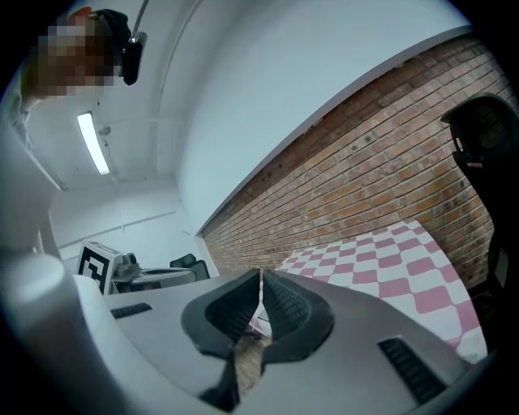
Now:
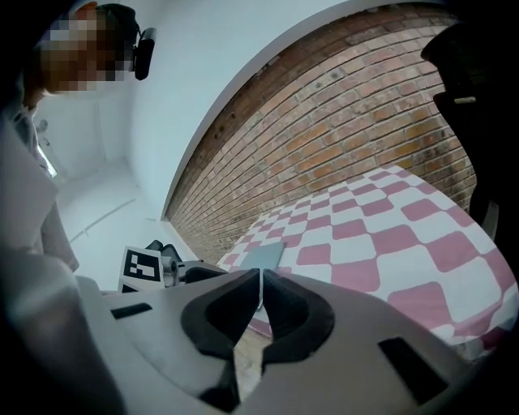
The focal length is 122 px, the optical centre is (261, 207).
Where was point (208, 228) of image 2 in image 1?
[240, 253]
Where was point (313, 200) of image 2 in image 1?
[342, 246]
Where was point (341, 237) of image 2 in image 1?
[359, 282]
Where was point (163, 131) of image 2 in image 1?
[217, 165]
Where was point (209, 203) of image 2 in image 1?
[247, 232]
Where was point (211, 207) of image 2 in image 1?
[248, 235]
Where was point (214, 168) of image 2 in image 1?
[257, 205]
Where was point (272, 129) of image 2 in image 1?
[313, 182]
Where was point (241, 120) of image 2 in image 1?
[287, 170]
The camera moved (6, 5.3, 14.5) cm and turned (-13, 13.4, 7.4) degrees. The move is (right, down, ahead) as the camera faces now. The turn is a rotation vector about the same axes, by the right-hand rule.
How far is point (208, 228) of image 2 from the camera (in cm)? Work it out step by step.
In image 1: (240, 253)
Lens distortion: small
Without the rotation = (240, 253) rotated by (13, -13.4, -7.4) degrees = (216, 229)
Shift in x = 216 - 208 = 8 px, too small to triangulate
Estimated depth ≈ 141.4 cm
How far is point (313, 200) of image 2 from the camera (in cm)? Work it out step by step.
In image 1: (342, 246)
Lens distortion: too large to triangulate
Estimated depth ≈ 55.1 cm
